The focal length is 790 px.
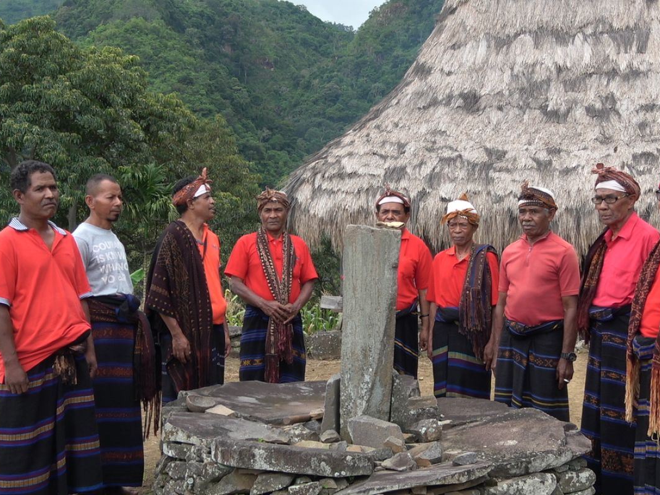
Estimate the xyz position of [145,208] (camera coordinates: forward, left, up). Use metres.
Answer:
(15.90, 3.68, 0.77)

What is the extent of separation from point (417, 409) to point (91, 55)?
45.1ft

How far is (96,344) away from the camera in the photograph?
4.27 m

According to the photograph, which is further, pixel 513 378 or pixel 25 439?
pixel 513 378

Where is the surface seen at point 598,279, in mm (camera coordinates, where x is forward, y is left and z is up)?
(4274, -1455, -173)

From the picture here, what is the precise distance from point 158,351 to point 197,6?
3016 cm

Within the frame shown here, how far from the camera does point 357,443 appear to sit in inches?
140

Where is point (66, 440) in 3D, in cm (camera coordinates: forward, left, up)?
(388, 128, -94)

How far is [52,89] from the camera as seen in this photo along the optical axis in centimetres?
1474

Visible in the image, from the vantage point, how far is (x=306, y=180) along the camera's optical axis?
29.6 feet

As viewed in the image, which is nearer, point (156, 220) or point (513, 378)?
point (513, 378)

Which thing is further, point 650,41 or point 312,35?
point 312,35

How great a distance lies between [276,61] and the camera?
33509mm

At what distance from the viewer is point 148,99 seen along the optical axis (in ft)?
53.5

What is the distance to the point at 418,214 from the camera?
27.4 feet

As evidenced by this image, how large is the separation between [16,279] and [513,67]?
272 inches

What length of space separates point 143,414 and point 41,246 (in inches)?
131

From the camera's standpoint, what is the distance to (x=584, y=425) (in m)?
4.29

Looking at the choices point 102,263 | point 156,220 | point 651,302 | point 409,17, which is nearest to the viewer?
point 651,302

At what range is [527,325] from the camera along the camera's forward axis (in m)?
4.53

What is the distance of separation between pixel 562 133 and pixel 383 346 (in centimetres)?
552

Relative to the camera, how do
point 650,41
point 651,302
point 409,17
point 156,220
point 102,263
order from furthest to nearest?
point 409,17 → point 156,220 → point 650,41 → point 102,263 → point 651,302

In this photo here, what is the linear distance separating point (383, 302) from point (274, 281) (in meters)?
1.38
